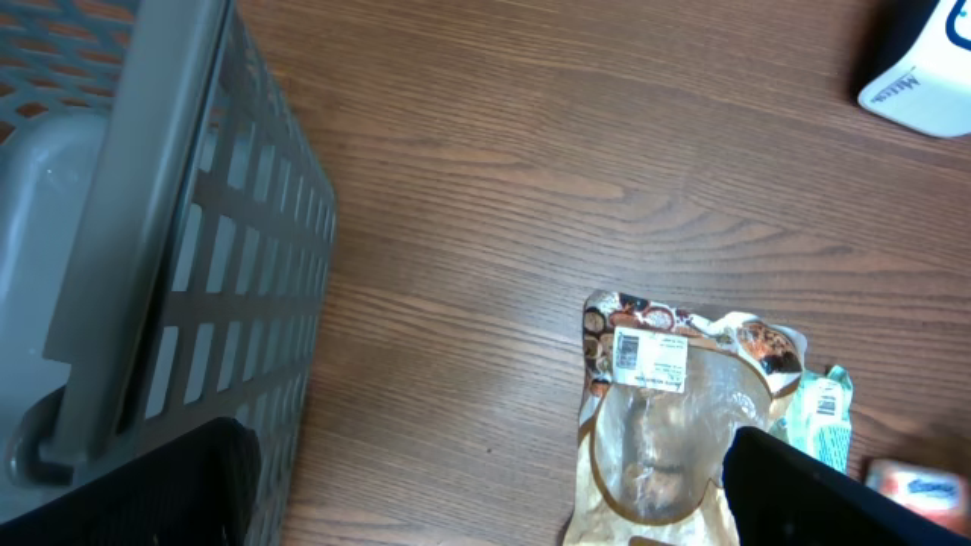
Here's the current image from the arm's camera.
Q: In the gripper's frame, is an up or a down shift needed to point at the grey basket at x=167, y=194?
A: To aim directly at the grey basket at x=167, y=194, the end effector must shift, in its own frame, up.
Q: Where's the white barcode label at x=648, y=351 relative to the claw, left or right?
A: I'd say right.
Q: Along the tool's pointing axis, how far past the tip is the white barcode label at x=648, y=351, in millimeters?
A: Approx. 212 millimeters.
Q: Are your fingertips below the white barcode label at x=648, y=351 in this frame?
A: Yes.
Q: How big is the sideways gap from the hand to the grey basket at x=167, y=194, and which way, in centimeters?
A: 6.9 centimeters to the left, more or less.
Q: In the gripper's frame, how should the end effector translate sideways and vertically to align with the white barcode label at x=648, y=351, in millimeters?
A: The gripper should go 111 millimeters to the right and 125 millimeters down.
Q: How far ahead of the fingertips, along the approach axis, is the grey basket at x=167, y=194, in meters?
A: Still 0.032 meters.
